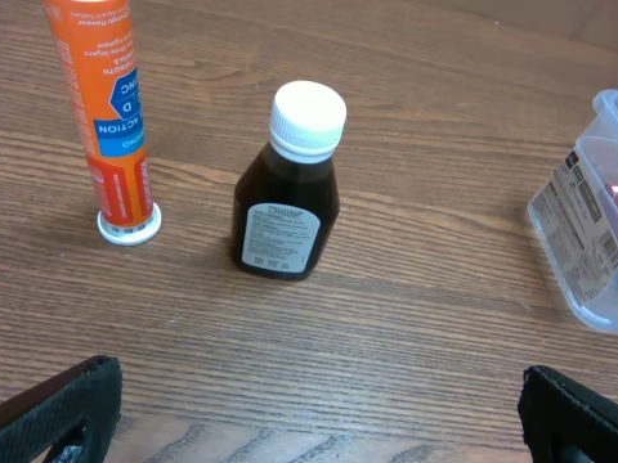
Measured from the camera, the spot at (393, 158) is 330 mm away.
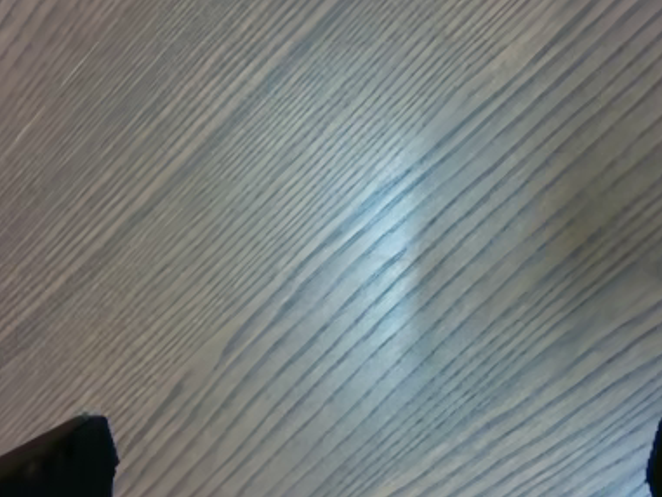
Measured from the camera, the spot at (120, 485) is 352 mm away.
